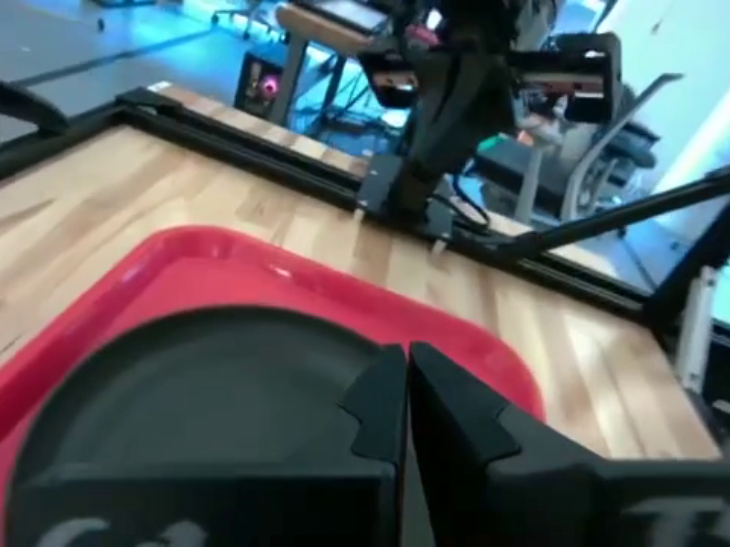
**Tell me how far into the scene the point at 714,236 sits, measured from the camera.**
roughly 57.7 cm

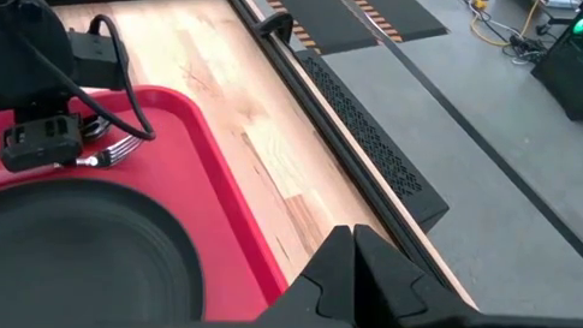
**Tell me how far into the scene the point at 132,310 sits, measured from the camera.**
roughly 34.8 cm

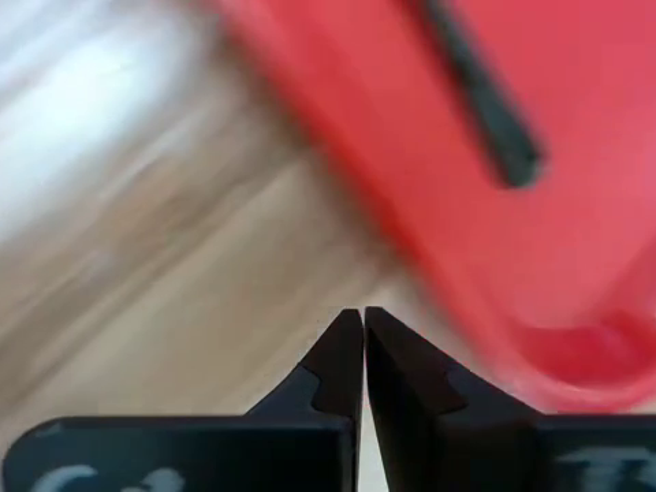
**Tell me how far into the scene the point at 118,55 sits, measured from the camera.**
roughly 9.9 cm

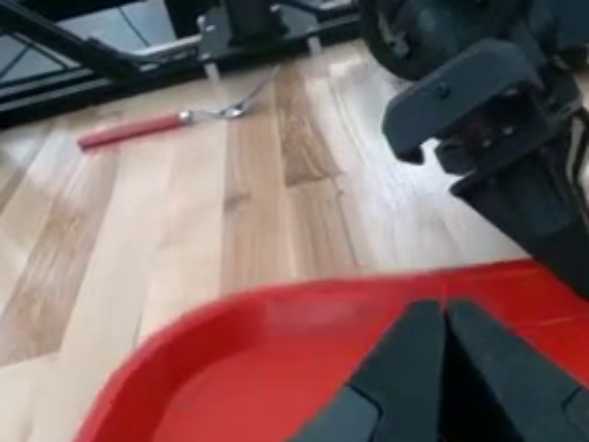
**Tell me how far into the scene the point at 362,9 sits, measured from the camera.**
roughly 32.9 cm

